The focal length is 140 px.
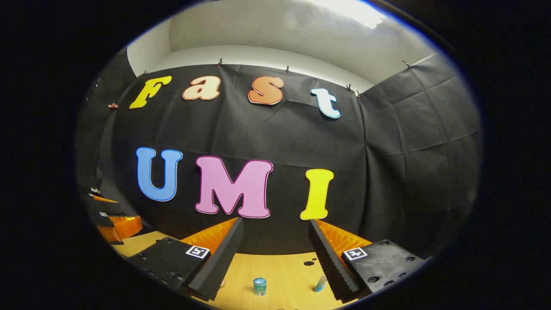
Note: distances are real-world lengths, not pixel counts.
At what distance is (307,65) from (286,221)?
243.0cm

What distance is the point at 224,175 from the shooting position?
0.565 meters

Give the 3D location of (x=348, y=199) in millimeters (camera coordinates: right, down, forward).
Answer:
(413, 270, 686)

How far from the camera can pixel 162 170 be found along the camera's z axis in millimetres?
508

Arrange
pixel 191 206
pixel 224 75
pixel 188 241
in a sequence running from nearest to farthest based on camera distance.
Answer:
pixel 188 241
pixel 191 206
pixel 224 75

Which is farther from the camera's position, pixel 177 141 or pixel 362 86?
pixel 362 86

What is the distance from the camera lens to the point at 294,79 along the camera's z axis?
2.807 ft

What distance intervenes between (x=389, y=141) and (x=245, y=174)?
89.8 centimetres

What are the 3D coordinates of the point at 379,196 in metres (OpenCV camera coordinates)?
(0.617, 0.260, 0.627)

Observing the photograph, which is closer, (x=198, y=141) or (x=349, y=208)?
(x=198, y=141)

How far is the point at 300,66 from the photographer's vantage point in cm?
169.8

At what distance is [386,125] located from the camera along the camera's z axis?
0.718 m

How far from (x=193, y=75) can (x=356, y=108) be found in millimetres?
1286

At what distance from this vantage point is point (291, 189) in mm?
625

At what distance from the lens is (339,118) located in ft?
2.726

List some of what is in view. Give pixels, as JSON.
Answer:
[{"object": "short blue-teal bottle", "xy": [259, 286]}, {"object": "slimmer teal tube", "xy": [320, 283]}]

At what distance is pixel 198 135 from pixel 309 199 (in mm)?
643

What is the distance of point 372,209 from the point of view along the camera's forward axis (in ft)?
2.087
